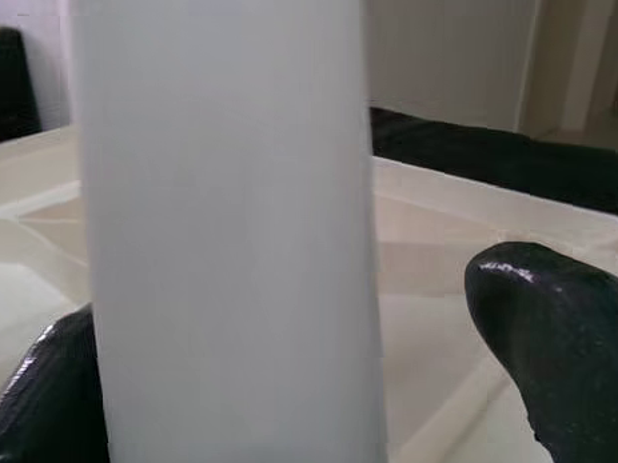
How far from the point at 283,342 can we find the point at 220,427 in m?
0.01

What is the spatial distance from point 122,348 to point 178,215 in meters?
0.02

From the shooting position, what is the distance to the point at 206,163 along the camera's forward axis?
0.203ft

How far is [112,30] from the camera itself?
0.201 feet

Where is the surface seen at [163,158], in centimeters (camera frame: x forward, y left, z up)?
(6.2, 1.7, 0.8)

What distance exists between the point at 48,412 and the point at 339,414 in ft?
0.11

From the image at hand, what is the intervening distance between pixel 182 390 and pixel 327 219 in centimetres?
2.7

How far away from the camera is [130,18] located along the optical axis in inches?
2.41

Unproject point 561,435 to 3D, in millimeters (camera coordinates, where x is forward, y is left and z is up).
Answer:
(73, -33, -27)

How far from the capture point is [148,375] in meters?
0.06

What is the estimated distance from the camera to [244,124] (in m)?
0.06

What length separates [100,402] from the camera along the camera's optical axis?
66 mm

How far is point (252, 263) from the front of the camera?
6.3 cm

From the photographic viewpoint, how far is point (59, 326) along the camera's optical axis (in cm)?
7.7

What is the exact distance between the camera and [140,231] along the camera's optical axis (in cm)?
6.3

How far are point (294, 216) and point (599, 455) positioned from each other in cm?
4.6

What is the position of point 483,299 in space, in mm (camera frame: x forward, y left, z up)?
(92, -29, -11)

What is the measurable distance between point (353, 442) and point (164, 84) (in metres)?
0.05
